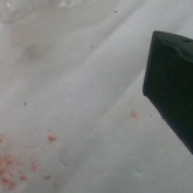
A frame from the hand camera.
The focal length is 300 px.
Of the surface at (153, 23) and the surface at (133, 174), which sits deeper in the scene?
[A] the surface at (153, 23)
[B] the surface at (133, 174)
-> [A] the surface at (153, 23)
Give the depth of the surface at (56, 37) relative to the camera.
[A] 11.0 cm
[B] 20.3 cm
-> [B] 20.3 cm
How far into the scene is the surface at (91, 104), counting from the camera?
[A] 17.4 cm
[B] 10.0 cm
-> [A] 17.4 cm
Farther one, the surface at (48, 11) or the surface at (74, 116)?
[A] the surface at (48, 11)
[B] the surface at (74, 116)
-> [A] the surface at (48, 11)
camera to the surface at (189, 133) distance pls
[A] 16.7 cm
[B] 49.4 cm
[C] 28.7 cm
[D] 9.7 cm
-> [D] 9.7 cm
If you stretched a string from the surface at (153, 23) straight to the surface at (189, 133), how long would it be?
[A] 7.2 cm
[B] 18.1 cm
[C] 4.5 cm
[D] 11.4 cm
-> [D] 11.4 cm
